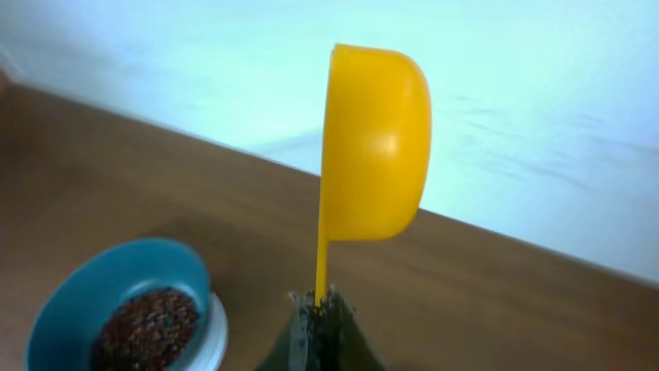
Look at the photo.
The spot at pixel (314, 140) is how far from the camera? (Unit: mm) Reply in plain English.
Looking through the camera, the spot at pixel (314, 140) is about 543 mm away.
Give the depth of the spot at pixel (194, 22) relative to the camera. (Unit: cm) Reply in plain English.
The depth of the spot at pixel (194, 22) is 48.5 cm.
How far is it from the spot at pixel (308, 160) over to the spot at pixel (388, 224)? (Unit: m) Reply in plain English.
The distance of the spot at pixel (308, 160) from the spot at pixel (388, 224) is about 0.486 m.
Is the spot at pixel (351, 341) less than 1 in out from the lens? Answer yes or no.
no
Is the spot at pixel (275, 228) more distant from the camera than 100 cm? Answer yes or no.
no
